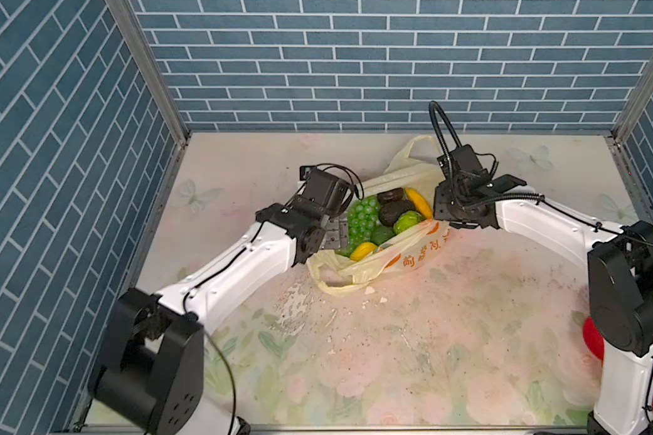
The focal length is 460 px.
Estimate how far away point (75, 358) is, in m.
0.850
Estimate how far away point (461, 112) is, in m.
1.227
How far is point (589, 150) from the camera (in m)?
1.225
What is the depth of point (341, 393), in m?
0.821
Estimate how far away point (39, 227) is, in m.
0.752
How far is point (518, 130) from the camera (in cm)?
127.7
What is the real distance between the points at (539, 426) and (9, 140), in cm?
97.0
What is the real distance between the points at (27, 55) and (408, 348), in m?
0.813
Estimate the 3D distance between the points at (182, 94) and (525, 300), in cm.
95.6
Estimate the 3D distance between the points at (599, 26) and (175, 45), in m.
0.961
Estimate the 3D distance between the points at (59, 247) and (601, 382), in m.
0.888
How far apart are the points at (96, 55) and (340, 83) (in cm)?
51.8
